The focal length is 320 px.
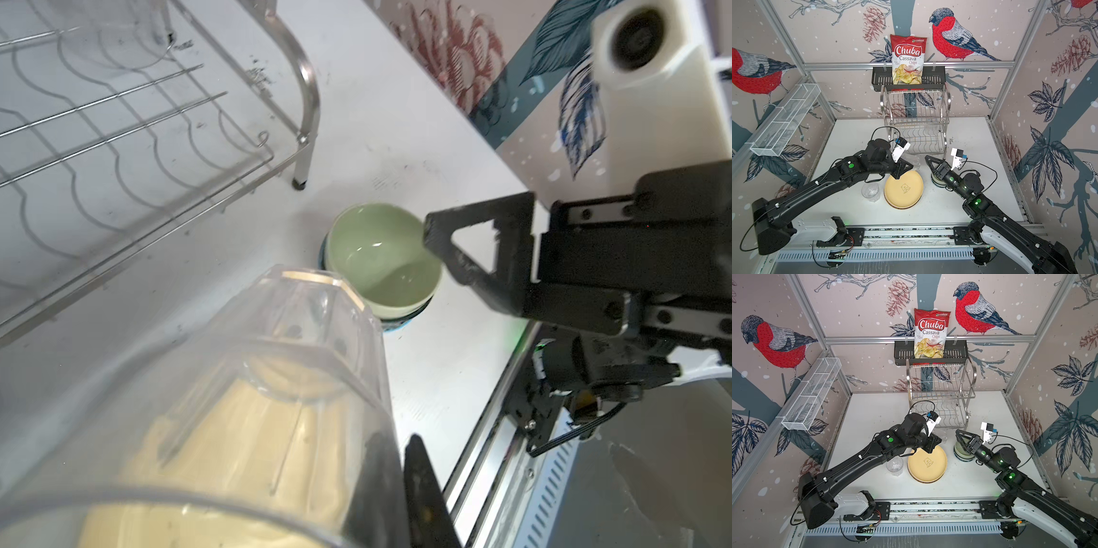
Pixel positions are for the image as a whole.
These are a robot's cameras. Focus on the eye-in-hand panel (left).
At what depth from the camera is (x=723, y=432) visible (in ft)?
1.740

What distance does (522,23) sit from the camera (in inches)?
19.21

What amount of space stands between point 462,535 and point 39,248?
467 millimetres

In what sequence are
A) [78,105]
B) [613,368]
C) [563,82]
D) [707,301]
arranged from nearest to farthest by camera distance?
1. [707,301]
2. [613,368]
3. [78,105]
4. [563,82]

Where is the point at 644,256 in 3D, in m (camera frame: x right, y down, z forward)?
(0.124, -0.007, 0.134)

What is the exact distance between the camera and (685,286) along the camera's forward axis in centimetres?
12.2

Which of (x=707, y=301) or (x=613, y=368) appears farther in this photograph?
(x=613, y=368)

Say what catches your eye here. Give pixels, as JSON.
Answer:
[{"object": "pale green bowl", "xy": [384, 259]}, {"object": "faint clear glass", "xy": [128, 27]}]

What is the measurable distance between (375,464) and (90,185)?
38.0 cm

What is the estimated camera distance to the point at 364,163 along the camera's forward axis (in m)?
0.453

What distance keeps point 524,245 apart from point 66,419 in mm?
350

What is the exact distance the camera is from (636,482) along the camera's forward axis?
43.0cm

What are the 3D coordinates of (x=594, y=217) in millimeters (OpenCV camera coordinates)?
(118, -27, 157)

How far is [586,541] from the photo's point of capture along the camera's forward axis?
37.7 cm

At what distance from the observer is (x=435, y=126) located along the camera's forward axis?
1.747 feet

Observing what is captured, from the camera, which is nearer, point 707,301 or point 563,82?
point 707,301

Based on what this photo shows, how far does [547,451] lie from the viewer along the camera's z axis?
1.314 feet

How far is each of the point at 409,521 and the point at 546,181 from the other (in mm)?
680
